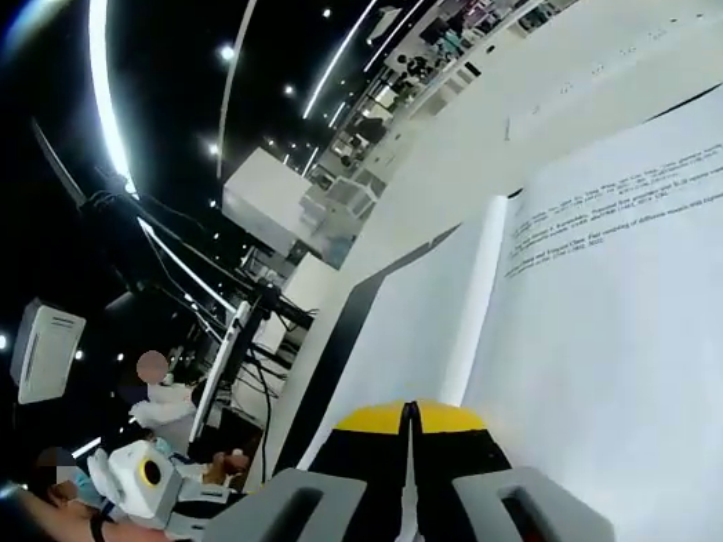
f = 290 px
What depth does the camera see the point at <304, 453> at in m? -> ~0.28 m
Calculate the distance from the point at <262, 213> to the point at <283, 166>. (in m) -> ~0.97 m
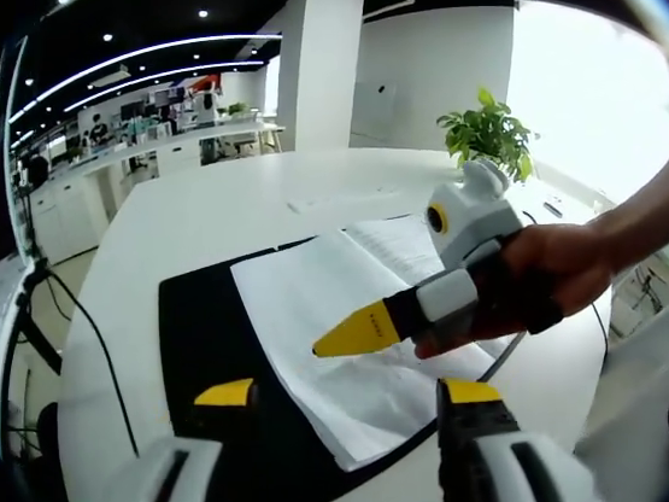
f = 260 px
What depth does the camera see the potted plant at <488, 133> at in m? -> ~0.69 m
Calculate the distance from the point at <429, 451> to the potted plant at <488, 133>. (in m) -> ~0.92 m
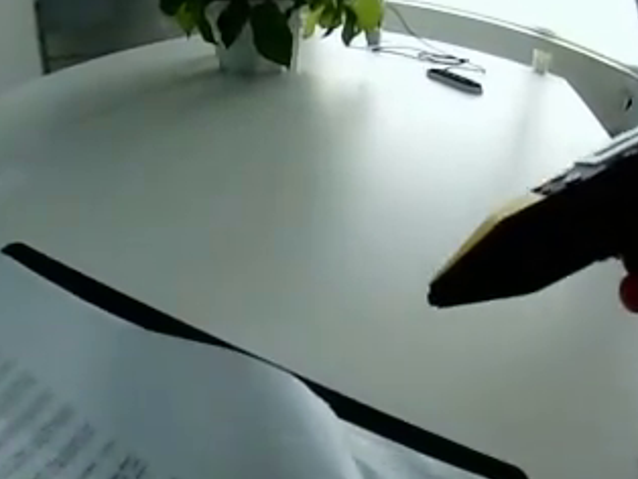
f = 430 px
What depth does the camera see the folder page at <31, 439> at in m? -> ~0.12 m
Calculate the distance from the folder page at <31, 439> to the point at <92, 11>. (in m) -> ~3.28 m
